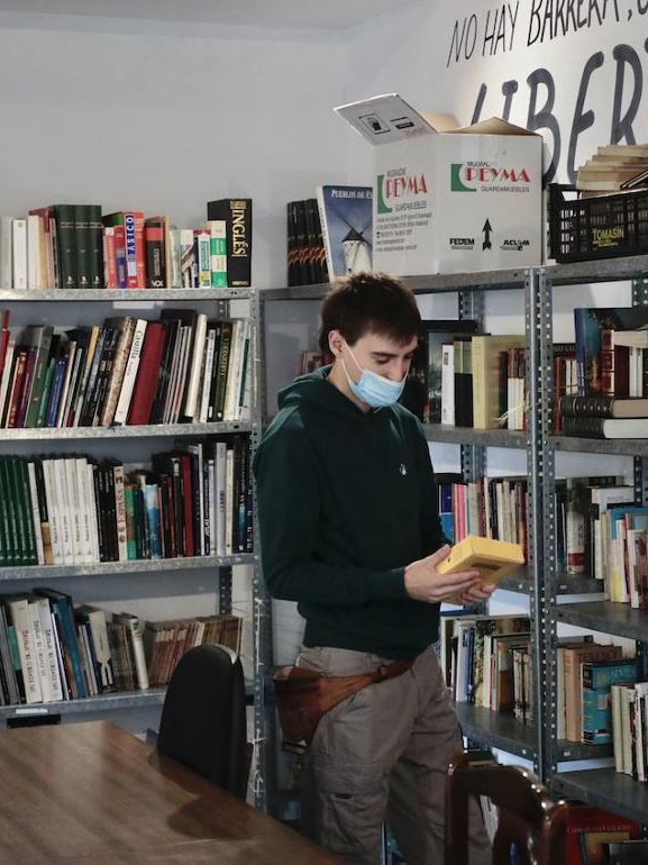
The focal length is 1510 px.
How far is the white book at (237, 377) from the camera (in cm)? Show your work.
Edge pixels: (242, 320), (231, 421)
True span ≈ 33.9 cm
Span in the image = sqrt((242 - 231)^2 + (421 - 320)^2) = 102 px
Depth = focal length * true span / span in the image = 1510 * 33.9 / 102 = 501.9 cm
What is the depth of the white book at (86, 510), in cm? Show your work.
Edge pixels: (84, 458), (91, 563)
True span ≈ 34.1 cm
Span in the image = sqrt((91 - 84)^2 + (563 - 458)^2) = 105 px
Depth = focal length * true span / span in the image = 1510 * 34.1 / 105 = 490.4 cm
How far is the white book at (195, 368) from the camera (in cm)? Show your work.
Edge pixels: (205, 314), (191, 421)
True span ≈ 35.3 cm
Span in the image = sqrt((205 - 191)^2 + (421 - 314)^2) = 108 px
Depth = focal length * true span / span in the image = 1510 * 35.3 / 108 = 493.5 cm
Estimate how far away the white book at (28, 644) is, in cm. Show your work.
Edge pixels: (20, 598), (39, 703)
True span ≈ 34.0 cm
Span in the image = sqrt((39 - 20)^2 + (703 - 598)^2) = 107 px
Depth = focal length * true span / span in the image = 1510 * 34.0 / 107 = 479.8 cm
